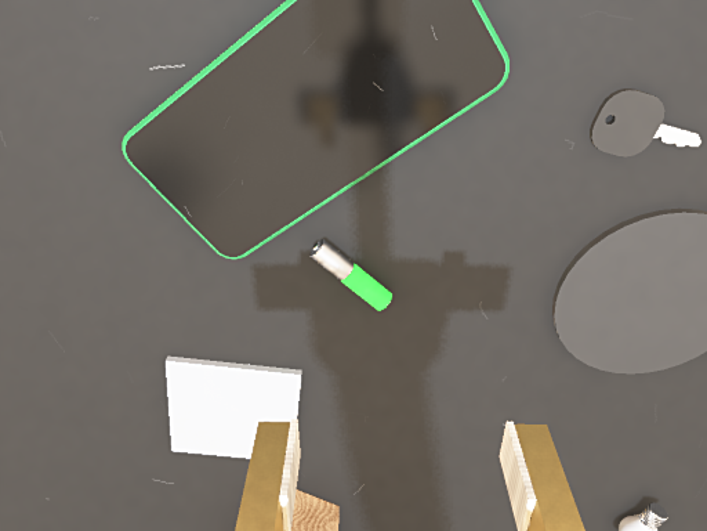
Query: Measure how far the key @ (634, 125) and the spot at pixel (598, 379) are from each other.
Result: Approx. 14.3 cm
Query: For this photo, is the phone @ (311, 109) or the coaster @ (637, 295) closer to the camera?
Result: The phone
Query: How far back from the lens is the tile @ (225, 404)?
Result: Approx. 30.8 cm
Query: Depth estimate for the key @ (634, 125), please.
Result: Approx. 22.2 cm
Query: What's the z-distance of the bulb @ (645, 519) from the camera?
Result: Approx. 34.4 cm
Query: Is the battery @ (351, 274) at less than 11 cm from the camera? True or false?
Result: False
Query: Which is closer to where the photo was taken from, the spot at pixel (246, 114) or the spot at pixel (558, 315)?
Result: The spot at pixel (246, 114)
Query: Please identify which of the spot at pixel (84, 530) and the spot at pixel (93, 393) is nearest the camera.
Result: The spot at pixel (93, 393)
